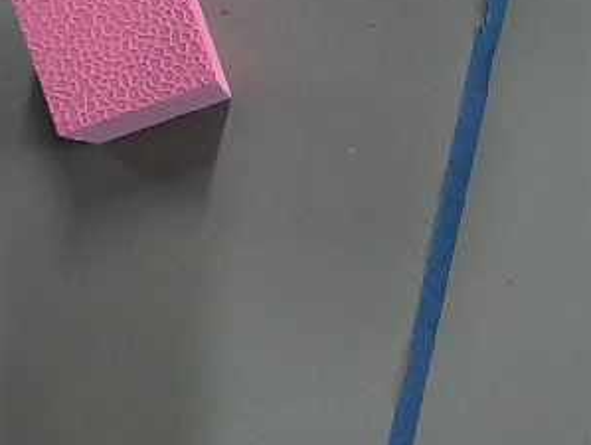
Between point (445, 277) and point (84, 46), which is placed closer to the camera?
point (84, 46)

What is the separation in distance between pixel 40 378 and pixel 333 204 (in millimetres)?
144

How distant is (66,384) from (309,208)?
12.7 centimetres

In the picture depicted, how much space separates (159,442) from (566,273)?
0.605 feet

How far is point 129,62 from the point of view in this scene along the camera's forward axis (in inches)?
12.58

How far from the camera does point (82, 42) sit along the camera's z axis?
32.0 centimetres

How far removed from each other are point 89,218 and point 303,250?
91mm

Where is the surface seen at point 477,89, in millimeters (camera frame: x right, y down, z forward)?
(75, -55, 379)

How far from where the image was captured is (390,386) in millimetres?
388

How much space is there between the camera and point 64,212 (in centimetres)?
38.5

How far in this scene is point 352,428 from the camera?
389 millimetres

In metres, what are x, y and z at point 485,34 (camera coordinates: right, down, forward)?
(0.079, -0.078, 0.378)

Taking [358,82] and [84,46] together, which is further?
[358,82]

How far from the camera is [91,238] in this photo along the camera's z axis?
385 millimetres

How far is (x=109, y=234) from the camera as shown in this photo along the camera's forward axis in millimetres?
385

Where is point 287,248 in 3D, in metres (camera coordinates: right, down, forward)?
(-0.003, 0.011, 0.384)

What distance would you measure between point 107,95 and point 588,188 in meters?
0.20

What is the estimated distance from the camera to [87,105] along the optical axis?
1.051ft

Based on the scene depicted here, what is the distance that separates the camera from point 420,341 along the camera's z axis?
0.39 meters

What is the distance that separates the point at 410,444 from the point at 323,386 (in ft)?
0.14
